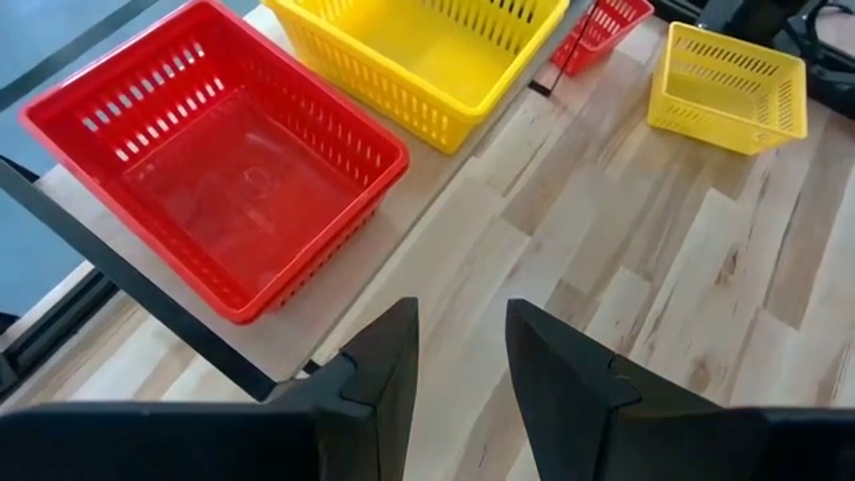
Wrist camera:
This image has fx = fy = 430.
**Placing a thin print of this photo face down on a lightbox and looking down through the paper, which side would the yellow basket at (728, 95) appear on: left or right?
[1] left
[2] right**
[1]

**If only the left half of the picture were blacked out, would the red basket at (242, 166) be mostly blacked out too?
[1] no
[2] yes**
[2]

